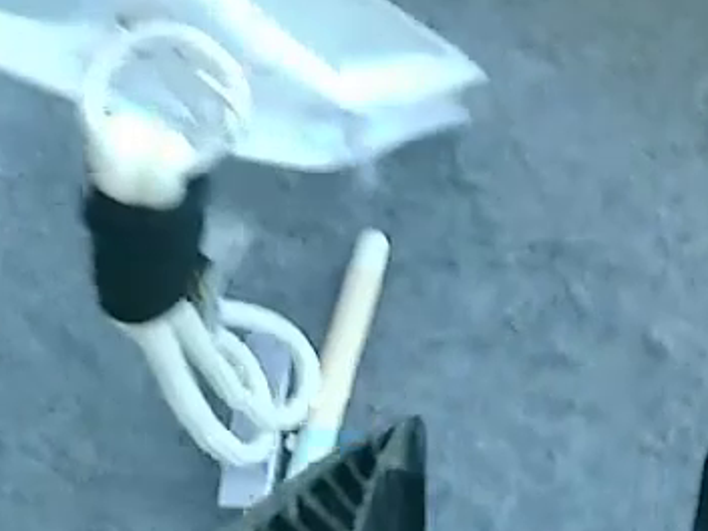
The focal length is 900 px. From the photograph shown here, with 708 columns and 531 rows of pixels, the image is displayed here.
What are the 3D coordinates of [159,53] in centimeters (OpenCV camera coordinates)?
(-3.1, -3.4, 15.2)

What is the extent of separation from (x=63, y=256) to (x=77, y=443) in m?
0.069

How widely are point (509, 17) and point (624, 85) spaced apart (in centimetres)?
5.5

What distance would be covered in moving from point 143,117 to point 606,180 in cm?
21.7

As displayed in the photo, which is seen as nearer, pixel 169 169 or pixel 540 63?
pixel 169 169

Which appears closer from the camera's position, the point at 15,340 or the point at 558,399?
the point at 558,399

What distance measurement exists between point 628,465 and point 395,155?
5.56 inches

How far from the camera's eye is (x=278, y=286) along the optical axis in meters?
0.327

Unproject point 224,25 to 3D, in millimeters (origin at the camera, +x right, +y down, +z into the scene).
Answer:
(-21, -39, 154)

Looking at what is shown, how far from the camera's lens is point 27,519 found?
1.004 feet

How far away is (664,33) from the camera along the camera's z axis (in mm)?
350

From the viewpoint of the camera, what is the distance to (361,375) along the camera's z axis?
31.0cm

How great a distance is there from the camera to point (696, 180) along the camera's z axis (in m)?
0.322

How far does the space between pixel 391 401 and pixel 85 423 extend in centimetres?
10.0

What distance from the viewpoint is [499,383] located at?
30.3cm

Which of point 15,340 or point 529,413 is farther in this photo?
point 15,340

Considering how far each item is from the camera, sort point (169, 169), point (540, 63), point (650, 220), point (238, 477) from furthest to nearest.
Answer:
1. point (540, 63)
2. point (650, 220)
3. point (238, 477)
4. point (169, 169)

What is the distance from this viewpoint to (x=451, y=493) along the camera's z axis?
0.291 metres

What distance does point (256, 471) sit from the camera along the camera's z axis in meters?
0.288

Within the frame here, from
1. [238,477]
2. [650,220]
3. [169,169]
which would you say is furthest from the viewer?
[650,220]

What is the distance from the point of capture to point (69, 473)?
31.0 centimetres

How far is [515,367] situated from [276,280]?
0.296 feet

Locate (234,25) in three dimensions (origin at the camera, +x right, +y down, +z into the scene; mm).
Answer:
(-19, -40, 154)
